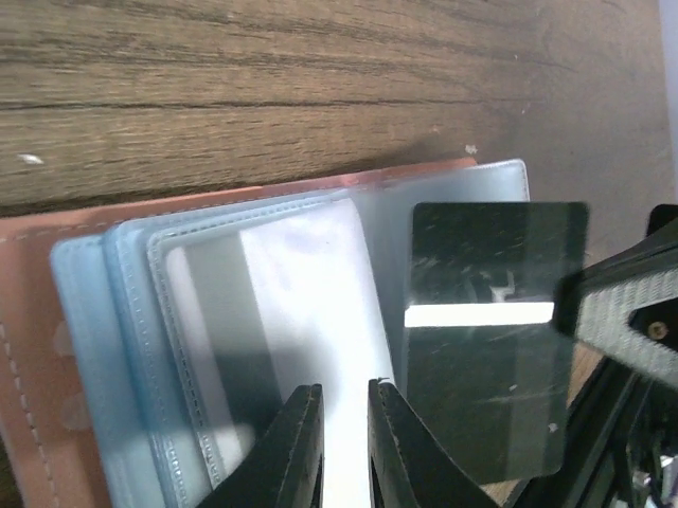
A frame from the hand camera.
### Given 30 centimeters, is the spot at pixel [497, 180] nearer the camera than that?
yes

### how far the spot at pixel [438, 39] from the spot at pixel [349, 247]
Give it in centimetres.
10.7

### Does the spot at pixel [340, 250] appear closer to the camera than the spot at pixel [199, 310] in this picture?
no

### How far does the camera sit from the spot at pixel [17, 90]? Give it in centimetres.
7.2

